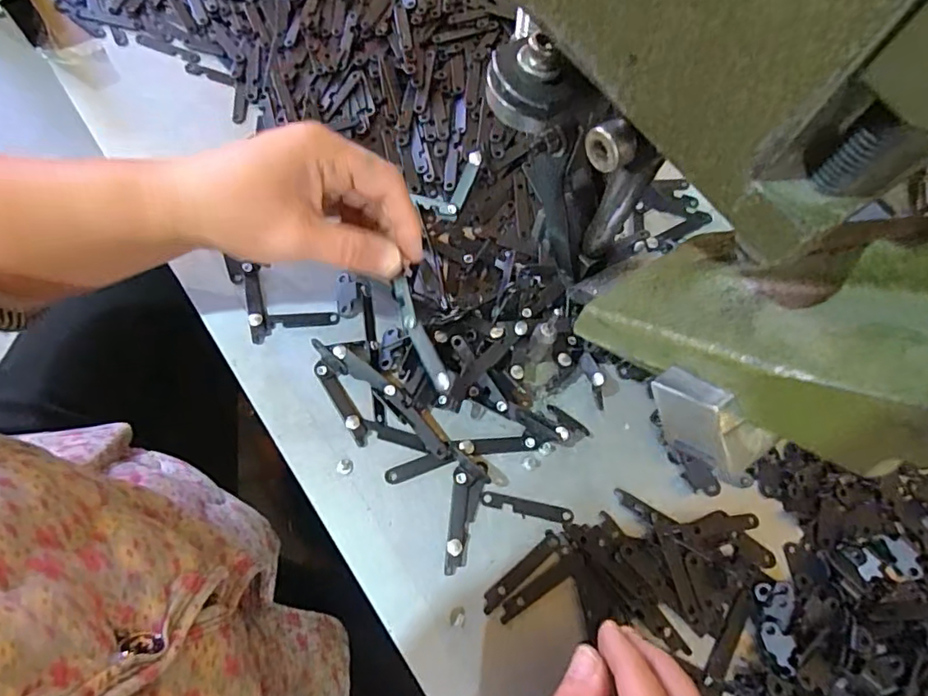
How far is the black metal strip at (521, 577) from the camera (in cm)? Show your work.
Edge pixels: (483, 607), (558, 535)
Actual span: about 5.6 cm
Span in pixels = sqrt((558 - 483)^2 + (607 - 535)^2) = 104 px
Focal length: about 560 px
Depth = focal length * actual span / span in pixels = 560 * 5.6 / 104 = 30.2 cm
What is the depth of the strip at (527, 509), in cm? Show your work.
Edge pixels: (481, 498), (574, 518)
Actual span: about 5.3 cm
Span in pixels = sqrt((574 - 481)^2 + (518 - 498)^2) = 95 px
Depth = focal length * actual span / span in pixels = 560 * 5.3 / 95 = 31.2 cm
